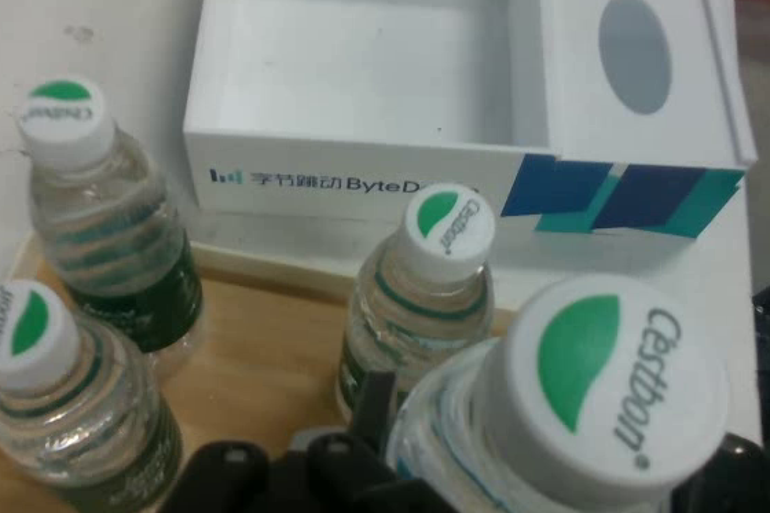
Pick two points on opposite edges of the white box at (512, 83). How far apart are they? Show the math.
Physical span ~ 29.9 cm
Edge pixels: (191, 83), (739, 83)
Span in the image = 739 - 191 = 548 px
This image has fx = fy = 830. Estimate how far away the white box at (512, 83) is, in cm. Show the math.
Depth = focal length * physical span / span in the image = 830 * 29.9 / 548 = 45.3 cm
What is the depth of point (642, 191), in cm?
45.2
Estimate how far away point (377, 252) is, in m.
0.32
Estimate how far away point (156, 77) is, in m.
0.53
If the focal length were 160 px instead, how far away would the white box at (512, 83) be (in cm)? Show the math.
Depth = focal length * physical span / span in the image = 160 * 29.9 / 548 = 8.7 cm
